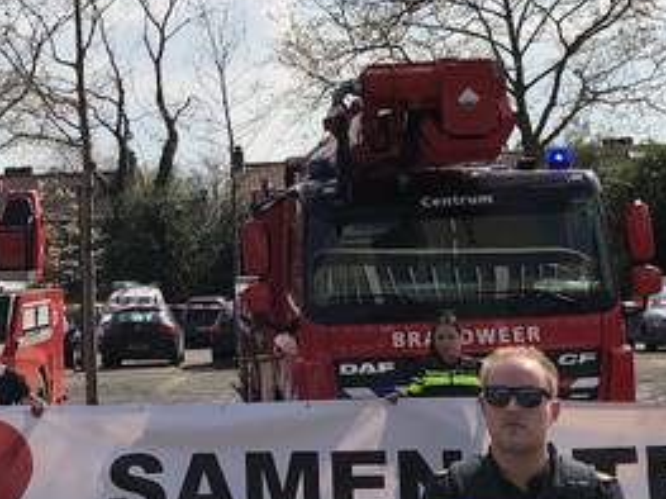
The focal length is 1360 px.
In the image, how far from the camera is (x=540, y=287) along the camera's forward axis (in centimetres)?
896

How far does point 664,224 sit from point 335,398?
41165 mm

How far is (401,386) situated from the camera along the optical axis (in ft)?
28.0

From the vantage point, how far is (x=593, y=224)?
916 cm

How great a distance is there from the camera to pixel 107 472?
7.65 metres

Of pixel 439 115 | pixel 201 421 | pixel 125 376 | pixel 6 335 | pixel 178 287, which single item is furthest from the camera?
pixel 178 287

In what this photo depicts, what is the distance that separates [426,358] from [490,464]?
5232 millimetres

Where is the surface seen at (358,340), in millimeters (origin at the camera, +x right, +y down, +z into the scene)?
(155, 584, 8703)

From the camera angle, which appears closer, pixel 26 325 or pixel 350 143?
pixel 350 143

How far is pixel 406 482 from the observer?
7717mm

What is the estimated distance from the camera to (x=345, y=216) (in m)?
9.12

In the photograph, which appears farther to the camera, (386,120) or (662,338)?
(662,338)

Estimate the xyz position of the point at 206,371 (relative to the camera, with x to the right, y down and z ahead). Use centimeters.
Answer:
(-282, 271, 3000)

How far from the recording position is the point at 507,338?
8787mm

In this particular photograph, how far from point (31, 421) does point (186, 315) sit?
27.5m

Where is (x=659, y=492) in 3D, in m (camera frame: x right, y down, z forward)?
(1.81, 1.36, 7.76)

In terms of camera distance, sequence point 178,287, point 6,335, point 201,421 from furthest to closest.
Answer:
1. point 178,287
2. point 6,335
3. point 201,421

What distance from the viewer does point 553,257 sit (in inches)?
356

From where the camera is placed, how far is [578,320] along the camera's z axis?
8870mm

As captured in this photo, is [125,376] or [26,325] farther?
[125,376]

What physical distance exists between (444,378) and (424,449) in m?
0.43

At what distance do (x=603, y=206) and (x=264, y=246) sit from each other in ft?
9.17

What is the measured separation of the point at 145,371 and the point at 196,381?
13.8 feet
